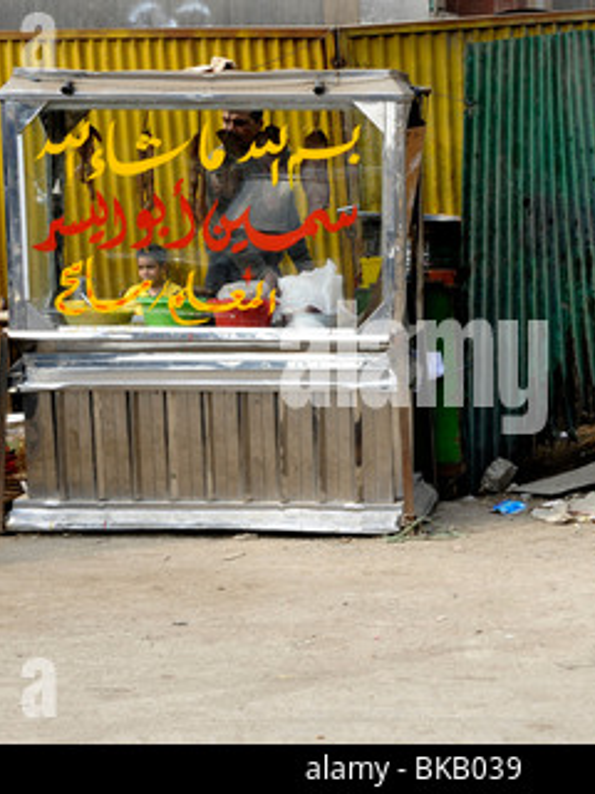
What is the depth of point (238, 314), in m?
12.773
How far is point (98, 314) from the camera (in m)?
12.875
